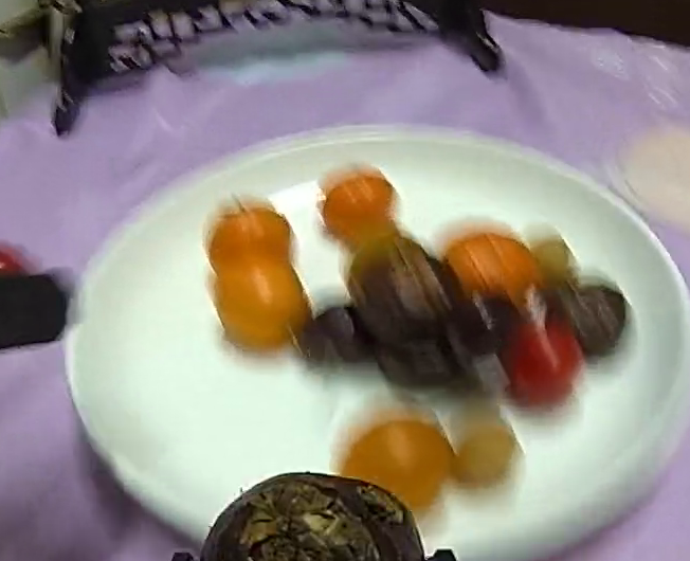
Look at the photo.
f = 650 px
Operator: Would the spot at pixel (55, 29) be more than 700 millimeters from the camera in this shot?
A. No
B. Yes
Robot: B
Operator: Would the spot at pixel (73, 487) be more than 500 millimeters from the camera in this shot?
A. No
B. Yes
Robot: A
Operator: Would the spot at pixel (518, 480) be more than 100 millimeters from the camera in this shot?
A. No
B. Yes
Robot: B
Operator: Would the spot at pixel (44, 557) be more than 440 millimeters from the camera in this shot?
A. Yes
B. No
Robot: B
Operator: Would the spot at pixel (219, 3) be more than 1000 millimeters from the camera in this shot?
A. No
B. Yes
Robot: A
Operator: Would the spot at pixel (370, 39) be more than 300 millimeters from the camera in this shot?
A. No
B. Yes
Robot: B
